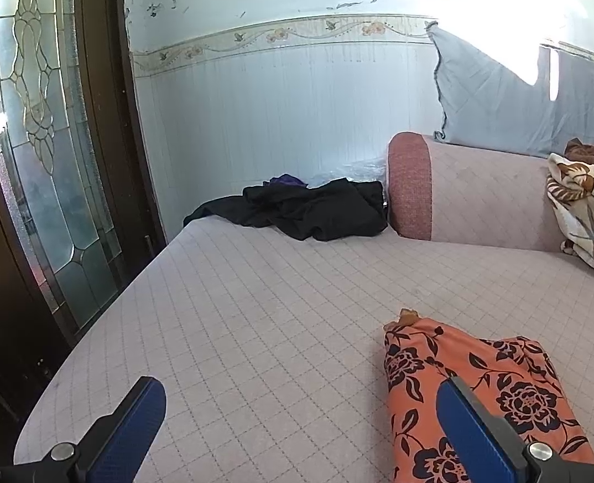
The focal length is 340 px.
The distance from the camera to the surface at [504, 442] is 6 cm.
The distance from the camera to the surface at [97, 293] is 91 cm.
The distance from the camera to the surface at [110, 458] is 6 cm.
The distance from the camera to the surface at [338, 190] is 78 cm.
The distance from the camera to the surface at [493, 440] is 6 cm.
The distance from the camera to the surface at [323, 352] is 44 cm.
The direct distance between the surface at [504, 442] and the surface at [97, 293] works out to 109 cm.
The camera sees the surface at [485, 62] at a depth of 75 cm.
